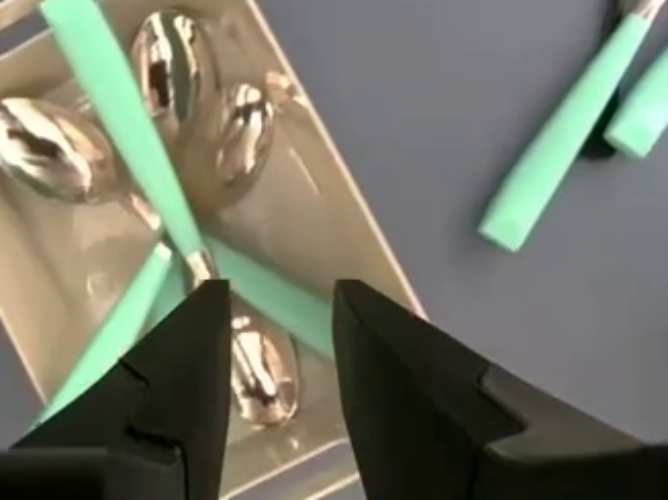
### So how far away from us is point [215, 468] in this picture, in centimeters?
Around 8.6 centimeters.

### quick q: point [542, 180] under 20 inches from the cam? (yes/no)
Yes.

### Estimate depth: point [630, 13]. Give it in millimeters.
That's 294 millimeters.

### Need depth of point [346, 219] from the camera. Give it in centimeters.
It's 26.0 centimeters away.

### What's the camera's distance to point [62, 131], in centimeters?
Its depth is about 25.7 centimeters.

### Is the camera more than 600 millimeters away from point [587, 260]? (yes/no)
No.

